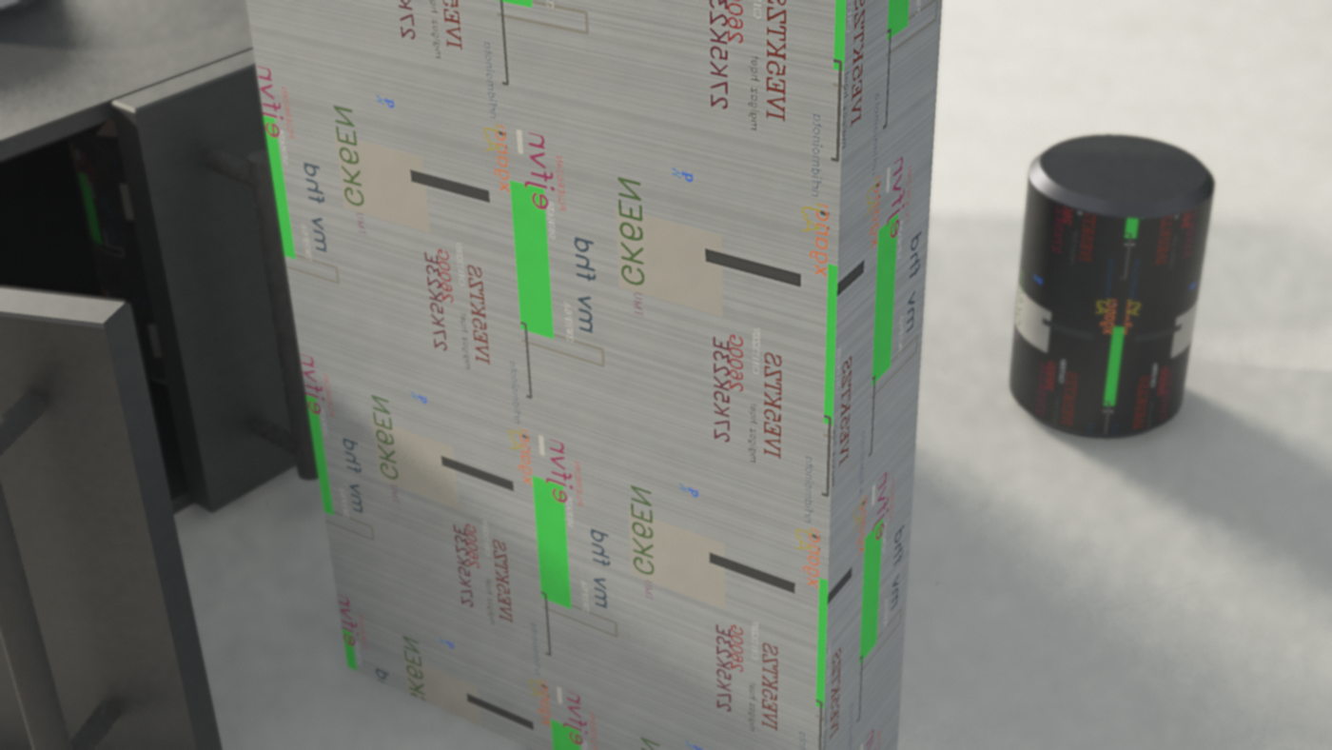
Find the distance between the can located at <1108, 283> and the camera.
27.6 inches
Estimate, in the real 3D scene, the distance from the can located at <1108, 283> to the surface at <971, 640>.
6.3 inches
Which is nearer to the camera, would you say: the surface at <203, 214> or the surface at <278, 203>?
The surface at <278, 203>
Is the surface at <971, 640> further back in the scene than the surface at <292, 9>? Write 1 for yes and 0 for no.
1
What's the depth to the surface at <59, 621>?
21.8 inches
Tell me the distance from the viewpoint to the surface at <567, 611>.
21.6 inches
What's the depth of the surface at <862, 322> in this frame?
17.9 inches
